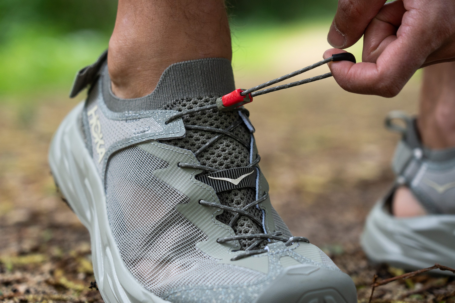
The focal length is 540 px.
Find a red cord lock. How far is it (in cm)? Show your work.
Position in the image: (233, 100)
Endpoints: (217, 105), (250, 95)
Size in pixels = √((250 − 217)² + (105 − 95)²) = 34 px
Physical size ≈ 2.4 cm
Distance = focal length × physical size / size in pixels = 540 × 2.4 / 34 = 38.1 cm
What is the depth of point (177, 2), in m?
0.371
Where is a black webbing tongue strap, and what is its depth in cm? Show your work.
Position in the image: (230, 179)
Endpoints: (197, 179), (255, 176)
Size in pixels = √((255 − 197)² + (179 − 176)²) = 58 px
Physical size ≈ 4.0 cm
Distance = focal length × physical size / size in pixels = 540 × 4.0 / 58 = 37.2 cm
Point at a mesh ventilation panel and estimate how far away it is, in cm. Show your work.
Position in the image: (219, 155)
Endpoints: (194, 98), (260, 247)
Size in pixels = √((260 − 194)² + (247 − 98)²) = 163 px
Physical size ≈ 11.4 cm
Distance = focal length × physical size / size in pixels = 540 × 11.4 / 163 = 37.8 cm
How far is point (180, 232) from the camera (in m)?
0.356
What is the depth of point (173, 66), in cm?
38.0
